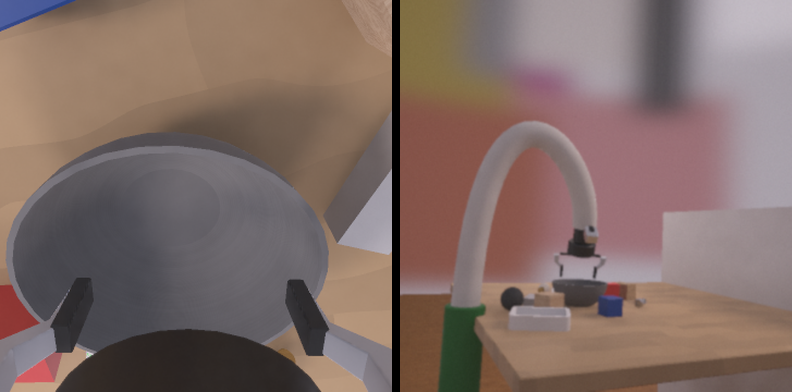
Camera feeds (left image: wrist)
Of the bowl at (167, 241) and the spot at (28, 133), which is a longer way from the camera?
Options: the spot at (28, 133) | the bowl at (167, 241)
the bowl at (167, 241)
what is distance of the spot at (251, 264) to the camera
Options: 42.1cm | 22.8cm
22.8cm
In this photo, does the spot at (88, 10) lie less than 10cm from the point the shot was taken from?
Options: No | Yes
No
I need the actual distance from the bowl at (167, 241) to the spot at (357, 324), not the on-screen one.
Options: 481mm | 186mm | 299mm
186mm
